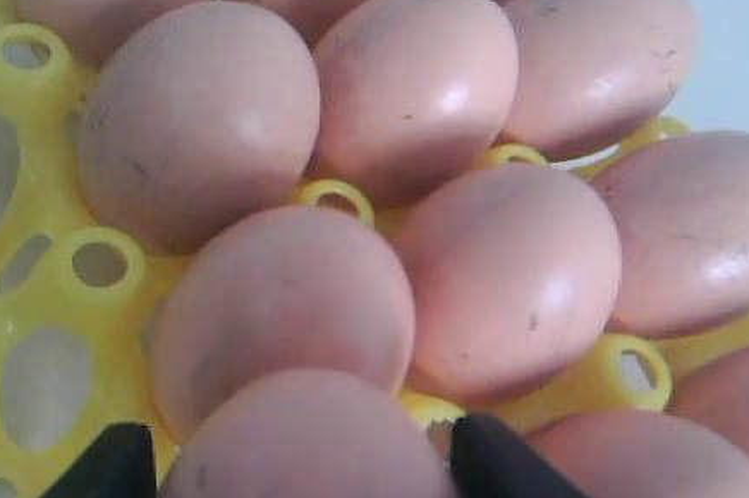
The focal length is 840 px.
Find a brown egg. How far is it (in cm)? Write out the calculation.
Location: (717, 210)
Endpoints: (700, 133), (729, 320)
Apparent size = √((729 - 700)² + (320 - 133)²) = 189 px
True size ≈ 3.9 cm
Depth = focal length · true size / apparent size = 840 · 3.9 / 189 = 17.3 cm
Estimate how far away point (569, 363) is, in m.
0.15
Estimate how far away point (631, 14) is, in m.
0.18
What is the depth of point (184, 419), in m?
0.14
